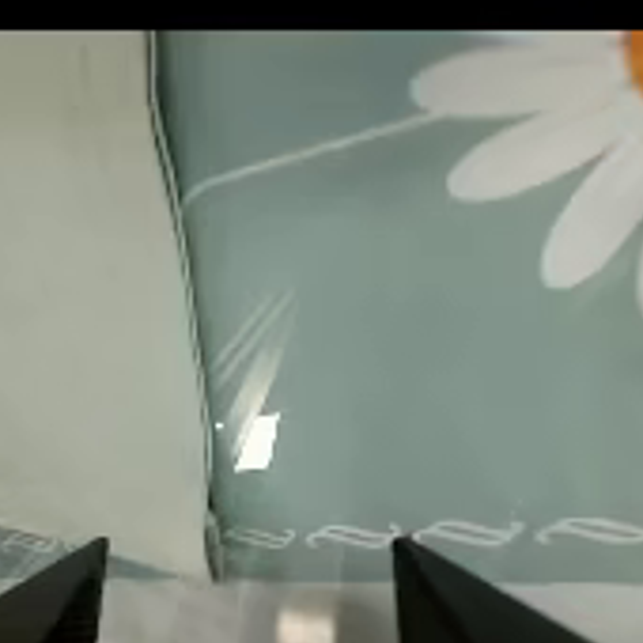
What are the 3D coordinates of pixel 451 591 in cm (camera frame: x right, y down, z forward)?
(2.5, 5.1, 16.2)

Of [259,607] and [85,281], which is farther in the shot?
[259,607]

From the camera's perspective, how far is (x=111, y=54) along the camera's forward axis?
20.6 cm

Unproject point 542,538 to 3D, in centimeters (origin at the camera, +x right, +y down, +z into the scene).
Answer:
(5.9, 5.9, 23.6)

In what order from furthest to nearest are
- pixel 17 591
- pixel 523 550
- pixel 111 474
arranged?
pixel 111 474 → pixel 523 550 → pixel 17 591

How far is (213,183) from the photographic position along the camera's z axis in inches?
8.41

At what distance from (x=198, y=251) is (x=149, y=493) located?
99 mm

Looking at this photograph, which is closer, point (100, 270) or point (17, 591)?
point (17, 591)

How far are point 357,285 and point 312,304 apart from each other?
14mm

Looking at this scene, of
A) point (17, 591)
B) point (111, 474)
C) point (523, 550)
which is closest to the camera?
point (17, 591)

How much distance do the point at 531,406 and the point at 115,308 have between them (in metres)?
0.116

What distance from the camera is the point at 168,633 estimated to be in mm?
329

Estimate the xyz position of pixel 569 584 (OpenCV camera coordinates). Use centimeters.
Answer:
(6.8, 7.3, 24.1)

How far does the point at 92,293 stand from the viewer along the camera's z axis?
246 millimetres

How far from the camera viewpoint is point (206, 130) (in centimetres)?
20.7

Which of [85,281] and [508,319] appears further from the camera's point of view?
[85,281]

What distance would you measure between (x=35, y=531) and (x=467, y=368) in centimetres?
19.1

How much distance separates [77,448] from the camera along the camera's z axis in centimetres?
28.5

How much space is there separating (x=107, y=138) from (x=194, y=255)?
0.119 ft

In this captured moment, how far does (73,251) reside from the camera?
240 mm

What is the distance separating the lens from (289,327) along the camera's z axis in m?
0.227

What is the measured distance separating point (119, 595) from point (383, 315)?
0.596 feet

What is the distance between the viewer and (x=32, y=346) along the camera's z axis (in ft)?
0.871
